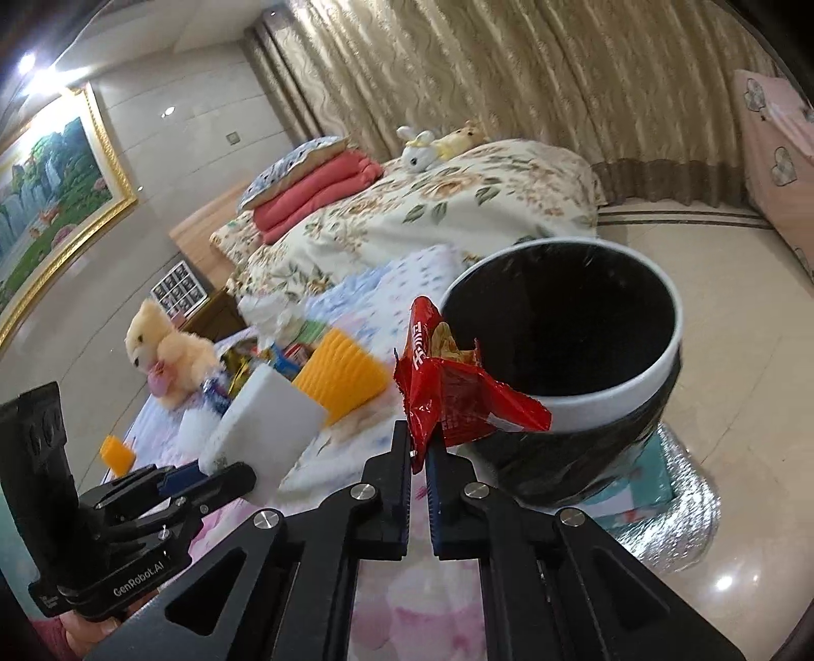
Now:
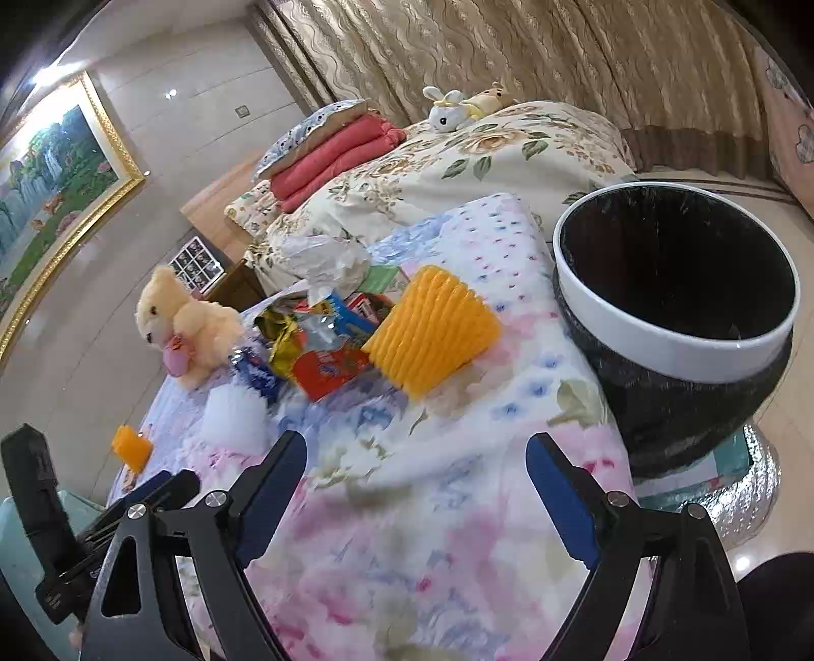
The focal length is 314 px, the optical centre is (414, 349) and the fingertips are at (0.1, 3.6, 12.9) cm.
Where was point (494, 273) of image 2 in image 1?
[404, 328]
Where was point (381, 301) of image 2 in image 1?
[312, 350]
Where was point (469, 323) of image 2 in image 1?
[358, 375]
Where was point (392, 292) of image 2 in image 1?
[320, 343]
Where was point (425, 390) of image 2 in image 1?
[330, 423]
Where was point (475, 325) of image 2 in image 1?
[362, 377]
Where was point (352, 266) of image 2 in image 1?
[288, 323]
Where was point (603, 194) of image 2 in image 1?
[503, 255]
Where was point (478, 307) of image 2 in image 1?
[364, 364]
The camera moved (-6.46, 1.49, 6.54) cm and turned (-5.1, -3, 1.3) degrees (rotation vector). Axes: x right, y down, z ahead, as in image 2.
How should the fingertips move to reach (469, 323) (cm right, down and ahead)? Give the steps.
In image 1: (358, 375)
Lens distortion: small
With the camera's turn undone = (358, 375) rotated by (5.1, 3, -1.3) degrees = (375, 348)
Disparity in x = 375 − 469 = -94 px
Pixels from centre = 375 − 414 = -39 px
Depth = (focal length × move right − pixels from centre × move ahead) / disparity = (314 × (-6.46) − (-39) × 6.54) / (-94) = (-2028.44 − (-255.06)) / (-94) = -1773.38 / (-94) = 18.9 cm
Right of the camera = (x − centre x) × depth / focal length = (469 − 414) × 18.9 / 314 = 3.3 cm
Down from the camera = (y − centre y) × depth / focal length = (323 − 349) × 18.9 / 314 = -1.6 cm
Offset = (right, down, depth) − fingertips = (3.3, -1.6, 18.9) − (0.1, 3.6, 12.9) = (3.2, -5.2, 6.0) cm
Between the fingers? no
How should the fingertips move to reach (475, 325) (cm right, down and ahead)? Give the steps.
In image 1: (362, 377)
Lens distortion: small
With the camera's turn undone = (362, 377) rotated by (5.1, 3, -1.3) degrees = (379, 350)
Disparity in x = 379 − 475 = -96 px
Pixels from centre = 379 − 414 = -35 px
Depth = (focal length × move right − pixels from centre × move ahead) / disparity = (314 × (-6.46) − (-35) × 6.54) / (-96) = (-2028.44 − (-228.9)) / (-96) = -1799.54 / (-96) = 18.7 cm
Right of the camera = (x − centre x) × depth / focal length = (475 − 414) × 18.7 / 314 = 3.6 cm
Down from the camera = (y − centre y) × depth / focal length = (325 − 349) × 18.7 / 314 = -1.4 cm
Offset = (right, down, depth) − fingertips = (3.6, -1.4, 18.7) − (0.1, 3.6, 12.9) = (3.5, -5.0, 5.8) cm
Between the fingers? no
